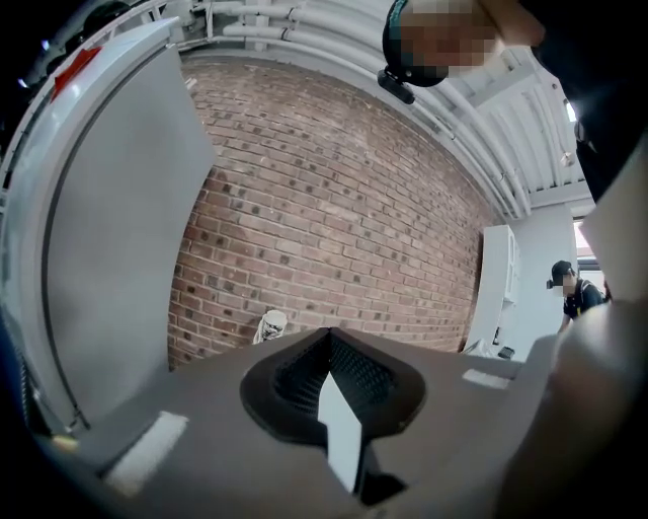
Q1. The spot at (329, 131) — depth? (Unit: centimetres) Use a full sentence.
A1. From where the picture was taken, the spot at (329, 131) is about 70.1 cm away.

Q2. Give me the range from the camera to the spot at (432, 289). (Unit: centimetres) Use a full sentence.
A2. The spot at (432, 289) is at a depth of 89.0 cm.

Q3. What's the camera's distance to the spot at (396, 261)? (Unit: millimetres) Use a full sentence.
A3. The depth of the spot at (396, 261) is 799 mm.

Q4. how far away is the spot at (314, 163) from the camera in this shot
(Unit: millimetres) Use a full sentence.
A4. The spot at (314, 163) sits 677 mm from the camera.

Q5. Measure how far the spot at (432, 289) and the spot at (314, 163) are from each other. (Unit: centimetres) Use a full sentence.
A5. The vector from the spot at (432, 289) to the spot at (314, 163) has a length of 104.6 cm.

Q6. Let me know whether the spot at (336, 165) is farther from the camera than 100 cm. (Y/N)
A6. N

